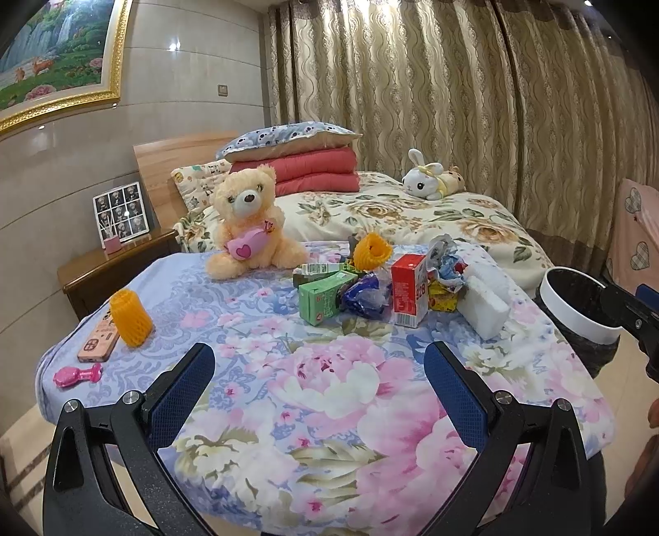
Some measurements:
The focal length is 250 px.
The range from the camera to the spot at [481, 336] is 26.7 cm.
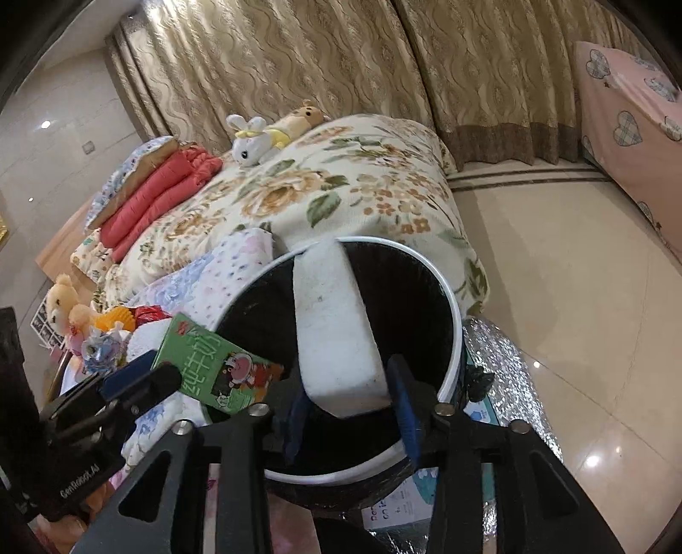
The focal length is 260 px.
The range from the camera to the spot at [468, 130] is 112.9 cm.
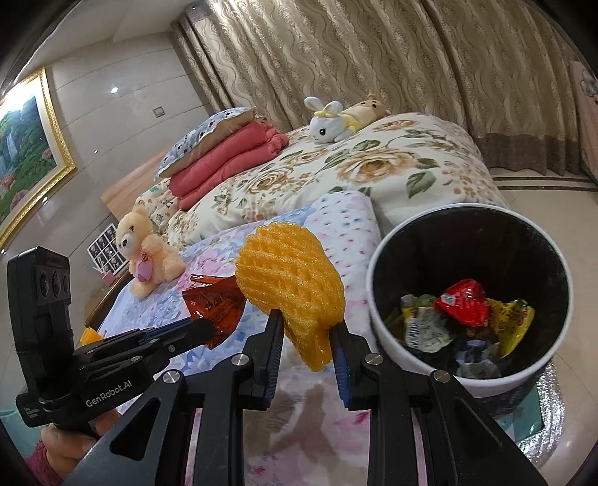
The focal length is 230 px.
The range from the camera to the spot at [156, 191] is 114.2 cm.
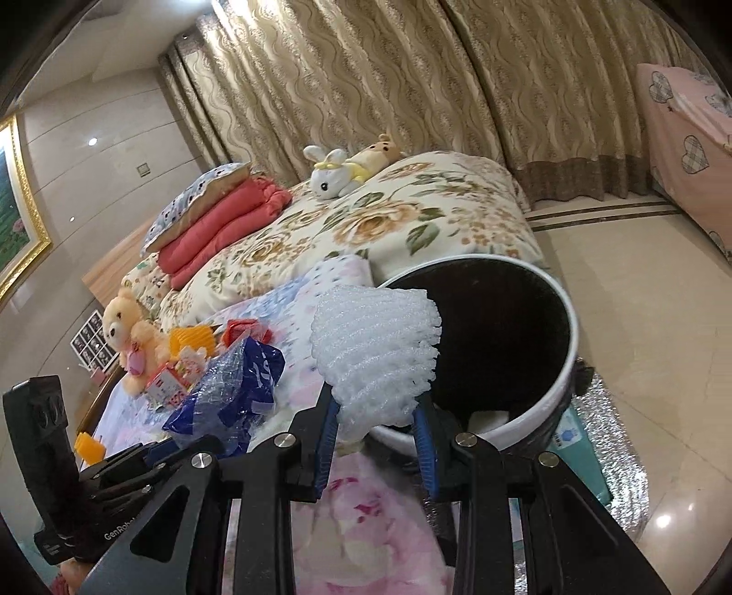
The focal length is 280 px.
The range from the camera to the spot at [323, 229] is 61.3 cm.
